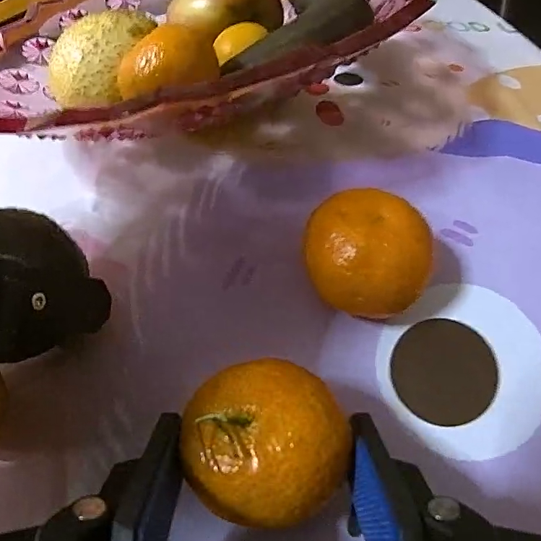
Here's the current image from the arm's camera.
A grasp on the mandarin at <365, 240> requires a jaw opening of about 4 cm.
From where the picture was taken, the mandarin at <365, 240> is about 13 cm away.
